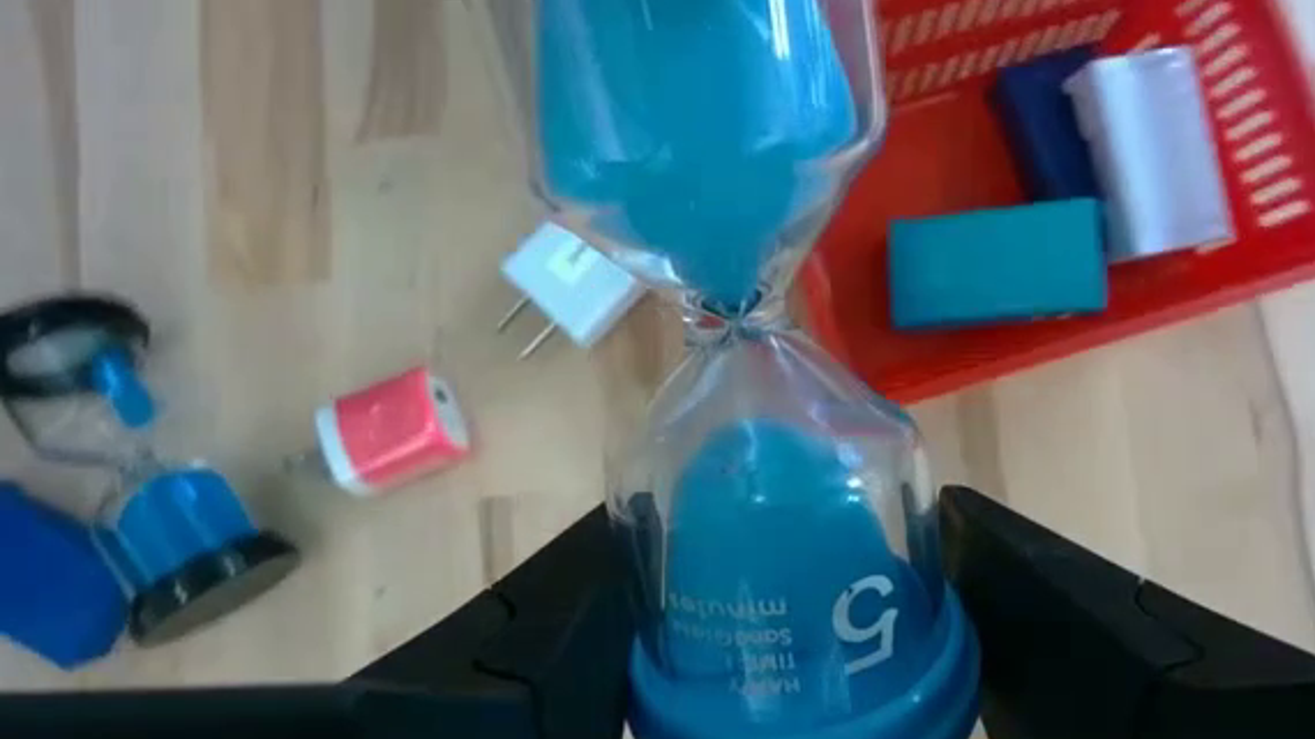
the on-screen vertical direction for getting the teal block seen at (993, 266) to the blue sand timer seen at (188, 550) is down
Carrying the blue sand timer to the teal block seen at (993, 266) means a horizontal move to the right in the frame.
